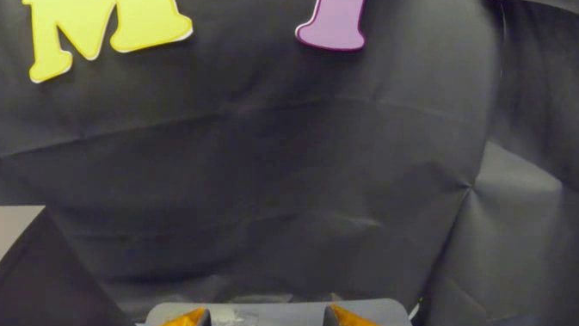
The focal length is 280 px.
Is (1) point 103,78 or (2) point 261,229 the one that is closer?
(1) point 103,78

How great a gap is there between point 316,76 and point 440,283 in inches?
25.30

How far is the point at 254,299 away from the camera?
847 millimetres

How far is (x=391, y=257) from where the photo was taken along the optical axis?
702mm

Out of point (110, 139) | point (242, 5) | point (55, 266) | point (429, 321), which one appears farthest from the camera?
point (429, 321)

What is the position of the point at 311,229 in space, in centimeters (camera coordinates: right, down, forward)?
(6.4, 20.9, 75.0)

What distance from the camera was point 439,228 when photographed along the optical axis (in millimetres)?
587

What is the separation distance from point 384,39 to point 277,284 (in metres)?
0.870

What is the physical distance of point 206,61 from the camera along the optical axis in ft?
1.514

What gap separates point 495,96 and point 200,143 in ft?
2.035

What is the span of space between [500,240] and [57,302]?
735 millimetres

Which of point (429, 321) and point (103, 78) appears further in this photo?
point (429, 321)

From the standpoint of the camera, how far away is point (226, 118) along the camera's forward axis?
0.543 meters

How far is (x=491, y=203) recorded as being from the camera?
0.465 m

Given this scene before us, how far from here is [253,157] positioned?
60.5cm

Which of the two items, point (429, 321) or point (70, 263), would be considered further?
point (429, 321)

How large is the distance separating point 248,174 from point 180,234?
27.1 centimetres

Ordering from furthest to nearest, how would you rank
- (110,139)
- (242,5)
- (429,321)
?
(429,321)
(110,139)
(242,5)

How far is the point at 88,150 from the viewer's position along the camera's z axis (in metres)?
0.490

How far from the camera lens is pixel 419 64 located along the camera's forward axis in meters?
0.486

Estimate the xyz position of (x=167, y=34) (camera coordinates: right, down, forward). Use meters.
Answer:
(-0.203, -0.267, 0.399)

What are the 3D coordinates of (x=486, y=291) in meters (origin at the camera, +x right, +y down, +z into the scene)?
(0.450, 0.296, 0.431)

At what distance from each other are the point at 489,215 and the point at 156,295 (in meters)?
1.025
